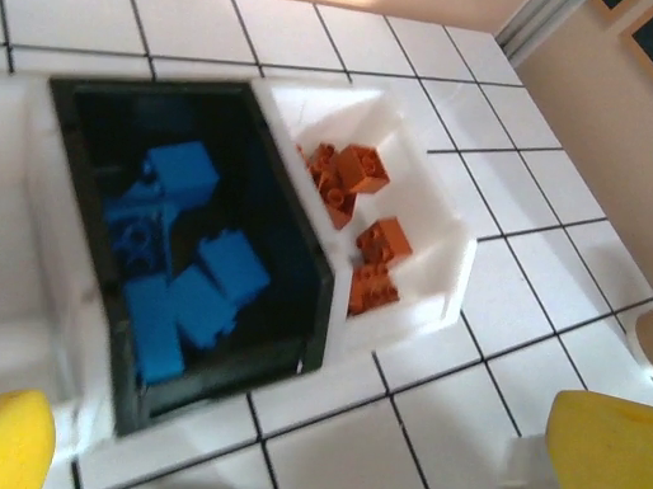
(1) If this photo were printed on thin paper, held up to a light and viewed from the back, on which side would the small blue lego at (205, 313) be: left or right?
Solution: right
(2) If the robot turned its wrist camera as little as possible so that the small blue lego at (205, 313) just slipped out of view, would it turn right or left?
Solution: right
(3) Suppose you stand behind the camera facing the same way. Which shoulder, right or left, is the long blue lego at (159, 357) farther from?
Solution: right
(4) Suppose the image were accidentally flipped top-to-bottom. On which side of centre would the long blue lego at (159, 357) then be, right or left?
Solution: left
